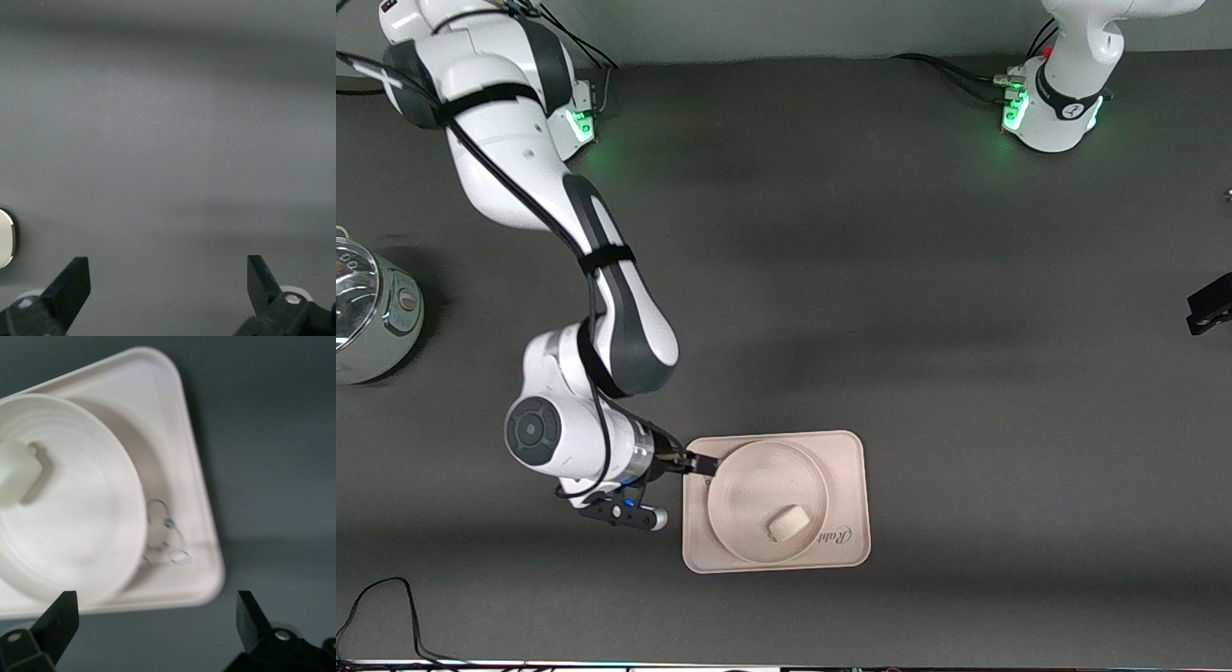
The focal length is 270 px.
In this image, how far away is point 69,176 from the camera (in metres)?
0.588

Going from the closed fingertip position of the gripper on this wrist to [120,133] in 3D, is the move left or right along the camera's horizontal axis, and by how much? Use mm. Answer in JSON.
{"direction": "left", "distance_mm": 100}

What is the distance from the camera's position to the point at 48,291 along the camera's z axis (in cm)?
12.0

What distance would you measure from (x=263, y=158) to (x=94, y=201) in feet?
1.214

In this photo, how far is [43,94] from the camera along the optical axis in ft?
1.882

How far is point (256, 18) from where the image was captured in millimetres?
533

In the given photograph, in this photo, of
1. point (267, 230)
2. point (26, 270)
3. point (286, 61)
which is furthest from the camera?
point (26, 270)

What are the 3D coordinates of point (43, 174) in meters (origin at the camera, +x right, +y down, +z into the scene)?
(-0.264, 0.013, 0.591)

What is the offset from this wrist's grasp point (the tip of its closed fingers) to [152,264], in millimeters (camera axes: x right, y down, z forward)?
(-35, 148, 433)

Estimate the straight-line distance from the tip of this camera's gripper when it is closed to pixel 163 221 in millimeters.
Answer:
425

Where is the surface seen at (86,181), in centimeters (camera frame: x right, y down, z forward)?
(-17.2, 2.8, 58.7)

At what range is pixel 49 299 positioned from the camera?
117 millimetres

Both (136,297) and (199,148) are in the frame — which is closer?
(199,148)

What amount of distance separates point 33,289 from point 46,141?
0.332 metres

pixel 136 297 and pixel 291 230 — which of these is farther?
pixel 136 297

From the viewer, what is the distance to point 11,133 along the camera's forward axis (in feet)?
1.922

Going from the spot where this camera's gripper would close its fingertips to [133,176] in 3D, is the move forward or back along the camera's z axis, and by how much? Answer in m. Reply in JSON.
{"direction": "forward", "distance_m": 0.416}

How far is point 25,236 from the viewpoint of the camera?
1.993ft

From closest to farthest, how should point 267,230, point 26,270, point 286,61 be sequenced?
point 286,61
point 267,230
point 26,270

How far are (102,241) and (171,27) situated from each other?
0.469 meters

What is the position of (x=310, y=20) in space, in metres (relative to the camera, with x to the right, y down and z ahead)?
(0.286, -0.298, 0.526)

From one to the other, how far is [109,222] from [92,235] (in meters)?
0.047

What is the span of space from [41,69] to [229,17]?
1.292 ft

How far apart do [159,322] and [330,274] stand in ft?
1.303

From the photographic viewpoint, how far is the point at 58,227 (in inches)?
23.67

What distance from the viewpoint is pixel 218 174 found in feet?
1.865

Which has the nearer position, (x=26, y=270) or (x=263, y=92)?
(x=263, y=92)
